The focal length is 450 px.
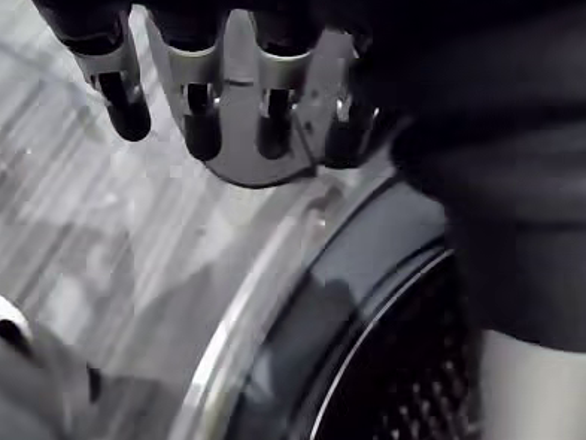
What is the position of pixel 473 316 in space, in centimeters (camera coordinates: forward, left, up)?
(8.2, -3.1, -1.7)

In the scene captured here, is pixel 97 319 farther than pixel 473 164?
Yes

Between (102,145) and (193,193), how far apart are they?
148mm

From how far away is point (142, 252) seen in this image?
0.61m

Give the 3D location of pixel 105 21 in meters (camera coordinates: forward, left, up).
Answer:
(0.080, 0.033, 0.035)

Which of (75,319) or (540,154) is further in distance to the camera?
(75,319)

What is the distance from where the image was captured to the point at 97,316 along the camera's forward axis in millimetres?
548

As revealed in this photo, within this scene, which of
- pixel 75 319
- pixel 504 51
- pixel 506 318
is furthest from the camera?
pixel 75 319

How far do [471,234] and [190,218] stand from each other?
2.031 feet

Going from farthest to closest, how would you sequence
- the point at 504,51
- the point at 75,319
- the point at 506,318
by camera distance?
the point at 75,319 → the point at 506,318 → the point at 504,51

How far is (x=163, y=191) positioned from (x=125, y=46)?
56.5cm

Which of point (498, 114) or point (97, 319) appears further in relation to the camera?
point (97, 319)

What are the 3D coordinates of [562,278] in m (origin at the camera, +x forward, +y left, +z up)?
(0.068, -0.037, -0.008)

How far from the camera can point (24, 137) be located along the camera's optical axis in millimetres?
608

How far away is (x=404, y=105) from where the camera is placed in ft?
0.20

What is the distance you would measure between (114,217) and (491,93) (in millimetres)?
622

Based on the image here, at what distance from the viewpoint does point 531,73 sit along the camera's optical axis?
0.05 m

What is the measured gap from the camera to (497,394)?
12.1 centimetres

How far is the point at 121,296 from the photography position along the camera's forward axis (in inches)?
22.48

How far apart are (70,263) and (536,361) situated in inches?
22.48

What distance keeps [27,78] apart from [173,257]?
0.34m

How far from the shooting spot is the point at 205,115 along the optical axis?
16.8 cm

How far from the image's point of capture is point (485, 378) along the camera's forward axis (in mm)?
123
